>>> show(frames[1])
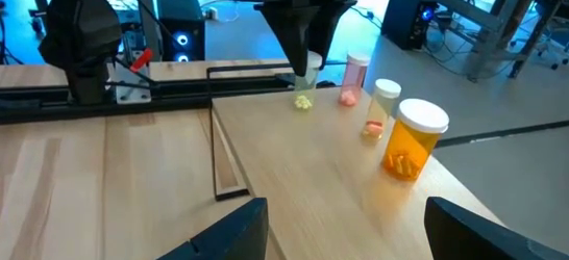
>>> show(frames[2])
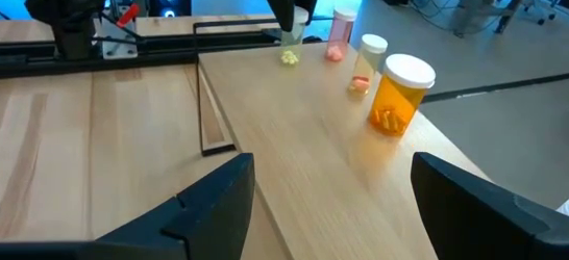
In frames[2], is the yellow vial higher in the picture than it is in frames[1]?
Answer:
yes
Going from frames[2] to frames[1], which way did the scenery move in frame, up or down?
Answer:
down
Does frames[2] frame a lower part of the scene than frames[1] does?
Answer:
yes
